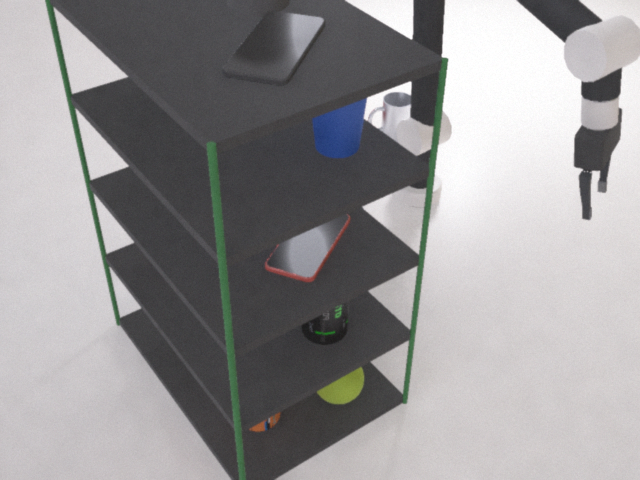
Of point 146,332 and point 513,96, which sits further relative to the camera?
point 513,96

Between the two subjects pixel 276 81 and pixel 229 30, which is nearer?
pixel 276 81

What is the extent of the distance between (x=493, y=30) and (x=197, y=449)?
1.551m

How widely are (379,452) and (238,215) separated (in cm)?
49.2

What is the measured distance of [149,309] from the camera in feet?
4.030

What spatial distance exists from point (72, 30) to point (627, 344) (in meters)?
1.681

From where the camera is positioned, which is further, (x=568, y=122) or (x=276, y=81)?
(x=568, y=122)

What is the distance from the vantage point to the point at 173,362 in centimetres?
134.2

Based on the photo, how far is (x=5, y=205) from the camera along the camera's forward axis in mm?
1677

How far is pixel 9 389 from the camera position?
131.4 cm

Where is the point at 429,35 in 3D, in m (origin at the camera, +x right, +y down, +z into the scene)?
(0.196, -0.366, 1.467)

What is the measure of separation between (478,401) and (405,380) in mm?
133

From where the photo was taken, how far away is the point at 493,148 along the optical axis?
184.9 centimetres

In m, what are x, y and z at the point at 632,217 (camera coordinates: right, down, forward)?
(0.634, -0.046, 1.663)

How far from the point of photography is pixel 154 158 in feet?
3.332

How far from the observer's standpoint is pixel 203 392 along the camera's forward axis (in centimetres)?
129.6

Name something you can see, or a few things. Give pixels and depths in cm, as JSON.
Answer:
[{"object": "mug", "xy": [392, 112], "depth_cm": 181.3}]

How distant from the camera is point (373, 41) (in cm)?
94.1
